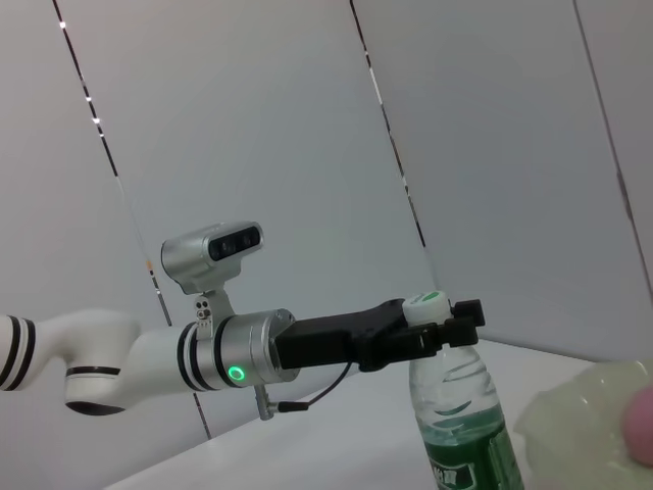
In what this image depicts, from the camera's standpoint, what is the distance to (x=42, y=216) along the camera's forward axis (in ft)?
2.674

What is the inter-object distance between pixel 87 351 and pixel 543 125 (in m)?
0.515

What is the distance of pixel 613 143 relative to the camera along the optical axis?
606 millimetres

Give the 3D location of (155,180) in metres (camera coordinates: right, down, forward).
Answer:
(-0.247, -0.092, 0.863)

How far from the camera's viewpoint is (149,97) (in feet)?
2.813

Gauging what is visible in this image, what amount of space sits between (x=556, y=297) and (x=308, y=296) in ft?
1.188

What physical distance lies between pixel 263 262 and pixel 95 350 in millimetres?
390

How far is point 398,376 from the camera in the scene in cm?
87.3

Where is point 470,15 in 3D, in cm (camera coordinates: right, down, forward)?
(15.9, -26.8, 72.3)

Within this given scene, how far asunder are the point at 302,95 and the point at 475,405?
2.025 feet

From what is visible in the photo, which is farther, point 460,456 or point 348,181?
point 348,181

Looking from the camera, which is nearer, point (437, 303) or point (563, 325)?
point (437, 303)

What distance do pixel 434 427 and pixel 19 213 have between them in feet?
2.051

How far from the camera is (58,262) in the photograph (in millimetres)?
823

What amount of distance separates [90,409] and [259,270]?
0.397m

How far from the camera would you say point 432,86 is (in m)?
0.833

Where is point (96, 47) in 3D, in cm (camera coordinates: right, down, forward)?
(-31.7, -26.6, 83.4)

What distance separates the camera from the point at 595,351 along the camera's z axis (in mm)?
719

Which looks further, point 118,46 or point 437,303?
point 118,46

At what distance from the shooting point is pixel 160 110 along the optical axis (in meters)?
0.863

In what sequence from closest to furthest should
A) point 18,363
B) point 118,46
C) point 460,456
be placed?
1. point 460,456
2. point 18,363
3. point 118,46

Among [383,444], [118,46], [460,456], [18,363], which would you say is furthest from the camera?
[118,46]

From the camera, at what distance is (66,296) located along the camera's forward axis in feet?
2.713
